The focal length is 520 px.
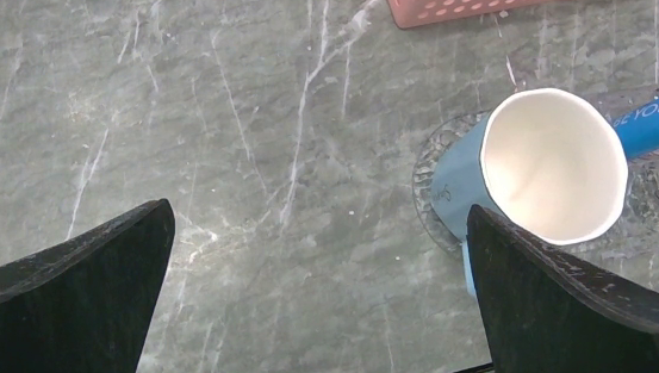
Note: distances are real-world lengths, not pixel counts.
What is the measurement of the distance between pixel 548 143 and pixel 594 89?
0.455 feet

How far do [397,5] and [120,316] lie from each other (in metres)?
0.32

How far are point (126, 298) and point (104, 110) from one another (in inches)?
10.37

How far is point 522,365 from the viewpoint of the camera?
10.6 centimetres

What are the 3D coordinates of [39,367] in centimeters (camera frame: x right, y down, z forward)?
(-4.8, 3.0, 8.8)

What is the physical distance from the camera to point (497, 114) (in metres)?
0.27

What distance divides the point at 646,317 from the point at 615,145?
22.9 centimetres

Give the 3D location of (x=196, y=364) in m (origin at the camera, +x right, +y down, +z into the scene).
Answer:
(-0.083, 0.110, 0.328)

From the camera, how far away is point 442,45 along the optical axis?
39.6 centimetres

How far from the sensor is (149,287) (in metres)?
0.14

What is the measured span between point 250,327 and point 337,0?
0.809 ft

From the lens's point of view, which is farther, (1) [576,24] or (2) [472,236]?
(1) [576,24]

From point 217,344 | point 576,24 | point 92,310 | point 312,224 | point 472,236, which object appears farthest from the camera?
point 576,24

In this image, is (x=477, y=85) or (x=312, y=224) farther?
(x=477, y=85)

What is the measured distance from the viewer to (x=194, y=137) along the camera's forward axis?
0.35m

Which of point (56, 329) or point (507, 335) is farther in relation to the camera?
point (507, 335)

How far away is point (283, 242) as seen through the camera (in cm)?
35.0

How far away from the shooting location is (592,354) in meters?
0.08

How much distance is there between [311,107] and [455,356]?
0.20 meters

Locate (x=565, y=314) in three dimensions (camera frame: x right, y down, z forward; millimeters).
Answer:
(39, 21, 85)

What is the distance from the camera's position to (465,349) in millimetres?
353

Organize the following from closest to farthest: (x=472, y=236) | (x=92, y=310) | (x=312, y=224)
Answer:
1. (x=92, y=310)
2. (x=472, y=236)
3. (x=312, y=224)

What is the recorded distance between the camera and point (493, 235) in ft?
0.41
